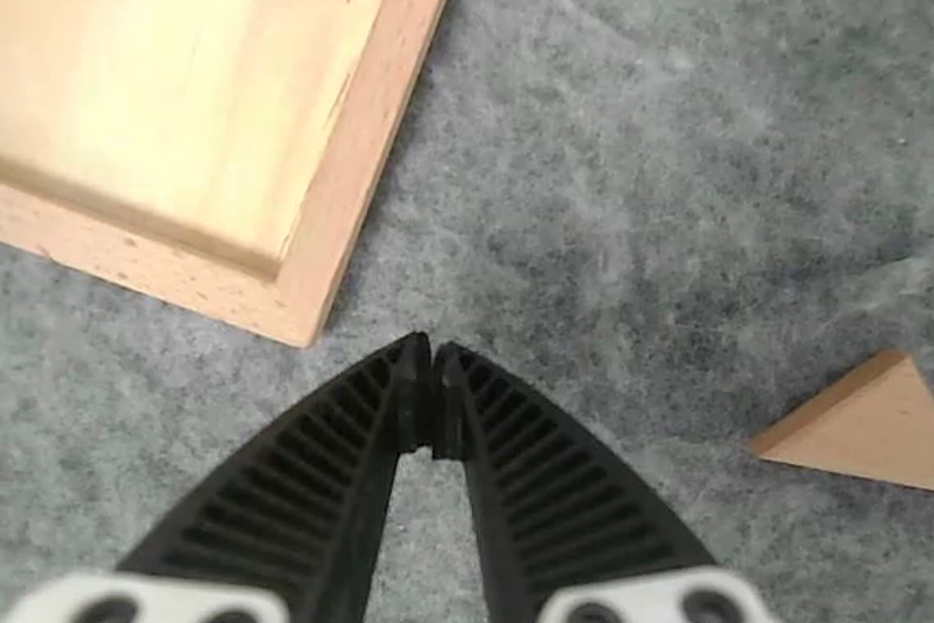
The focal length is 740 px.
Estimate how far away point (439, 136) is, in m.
0.142
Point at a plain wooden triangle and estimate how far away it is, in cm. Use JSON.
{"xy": [874, 428], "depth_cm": 13.9}
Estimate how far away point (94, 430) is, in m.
0.141
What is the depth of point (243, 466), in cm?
9.3
